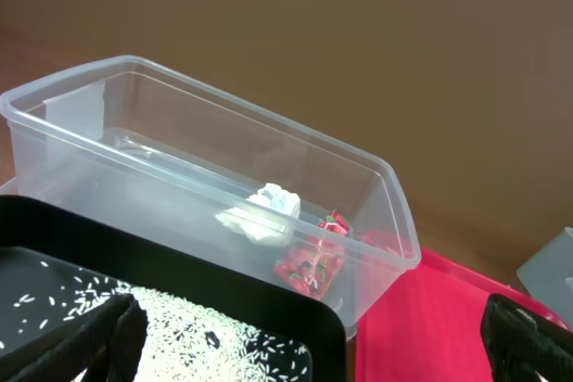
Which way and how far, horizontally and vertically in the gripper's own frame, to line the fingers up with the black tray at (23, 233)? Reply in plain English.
It's 21.2 centimeters to the left and 7.0 centimeters down.
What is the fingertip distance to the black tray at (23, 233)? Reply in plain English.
I'd put it at 26.5 centimeters.
